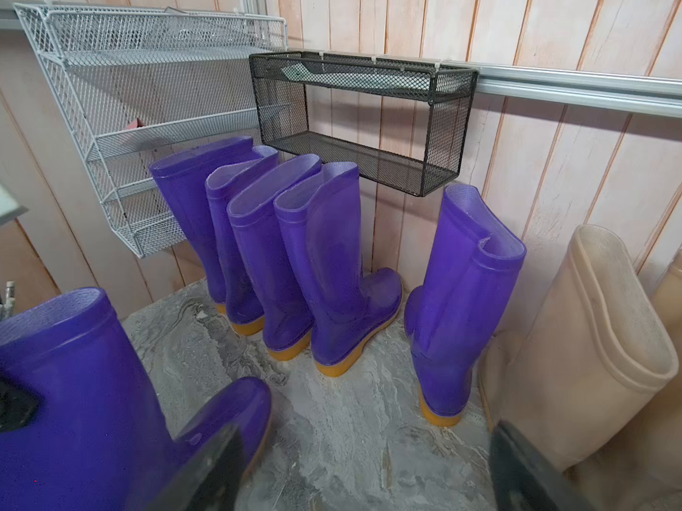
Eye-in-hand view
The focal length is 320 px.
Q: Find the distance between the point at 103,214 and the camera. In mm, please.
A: 606 mm
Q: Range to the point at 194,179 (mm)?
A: 483 mm
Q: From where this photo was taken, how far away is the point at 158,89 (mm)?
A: 583 mm
